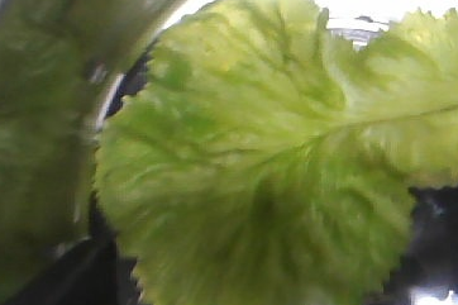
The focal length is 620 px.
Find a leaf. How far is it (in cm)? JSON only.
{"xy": [256, 172], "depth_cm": 22.7}
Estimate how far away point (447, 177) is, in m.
0.217
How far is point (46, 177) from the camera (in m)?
0.218
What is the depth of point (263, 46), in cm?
23.4
